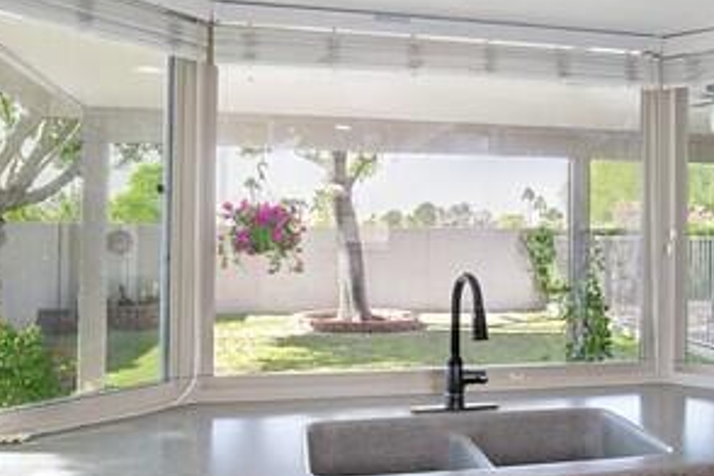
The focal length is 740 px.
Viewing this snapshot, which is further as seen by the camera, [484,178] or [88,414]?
[484,178]

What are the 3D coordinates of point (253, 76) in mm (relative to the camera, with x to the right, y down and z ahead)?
(-316, -510, 2359)

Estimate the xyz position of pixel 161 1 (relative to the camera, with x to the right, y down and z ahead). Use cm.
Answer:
(-54, -66, 212)

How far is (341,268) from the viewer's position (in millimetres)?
2464

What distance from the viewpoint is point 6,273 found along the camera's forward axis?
197cm

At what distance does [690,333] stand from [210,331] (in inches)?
64.1

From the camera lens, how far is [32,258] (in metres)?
2.02

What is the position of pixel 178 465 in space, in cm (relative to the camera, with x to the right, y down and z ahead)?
(-39, 51, 171)

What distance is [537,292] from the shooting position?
2548mm

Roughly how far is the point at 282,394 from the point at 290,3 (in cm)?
120

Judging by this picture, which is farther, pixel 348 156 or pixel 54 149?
pixel 348 156

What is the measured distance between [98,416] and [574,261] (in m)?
1.59

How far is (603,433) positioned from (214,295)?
125 centimetres

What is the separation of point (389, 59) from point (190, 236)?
0.83 meters

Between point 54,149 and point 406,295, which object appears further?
point 406,295

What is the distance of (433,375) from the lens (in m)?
2.41

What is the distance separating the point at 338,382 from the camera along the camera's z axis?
7.85 ft

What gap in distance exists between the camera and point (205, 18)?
223 cm

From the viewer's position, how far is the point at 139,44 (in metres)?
2.14

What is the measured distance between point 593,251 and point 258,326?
3.90 feet

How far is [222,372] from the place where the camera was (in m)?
2.36
